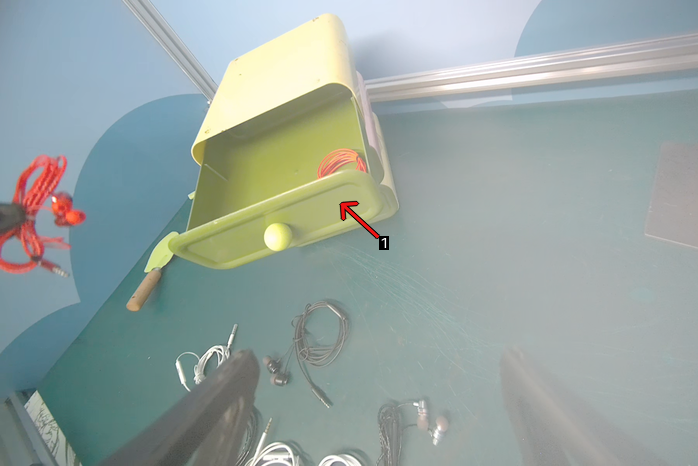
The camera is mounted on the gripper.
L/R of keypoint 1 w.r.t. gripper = left
